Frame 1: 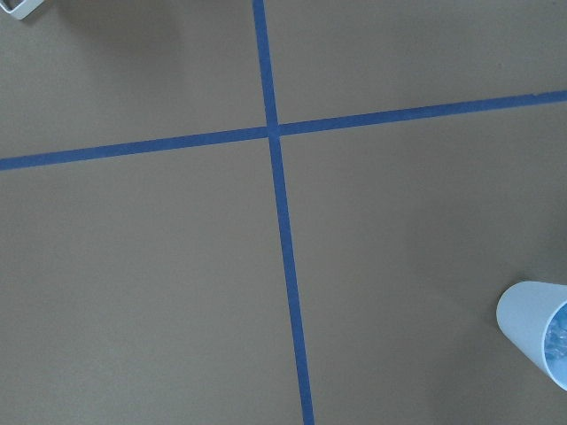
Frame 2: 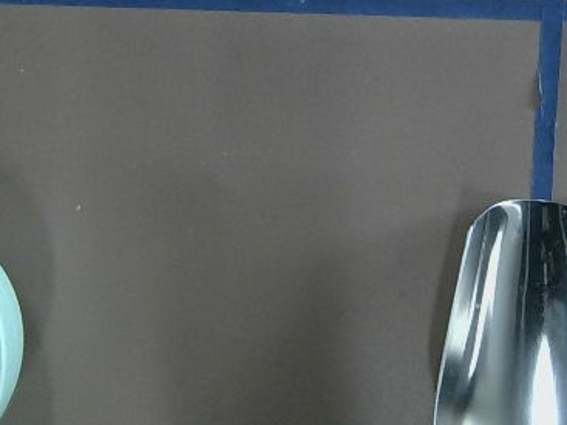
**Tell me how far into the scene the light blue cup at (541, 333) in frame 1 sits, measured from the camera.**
The depth is 0.294 m.

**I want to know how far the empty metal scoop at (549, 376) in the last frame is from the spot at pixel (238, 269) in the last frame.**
Roughly 0.152 m.

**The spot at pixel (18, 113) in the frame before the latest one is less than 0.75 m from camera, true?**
yes

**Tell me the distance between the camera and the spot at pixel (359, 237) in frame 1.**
It's 0.367 m away.

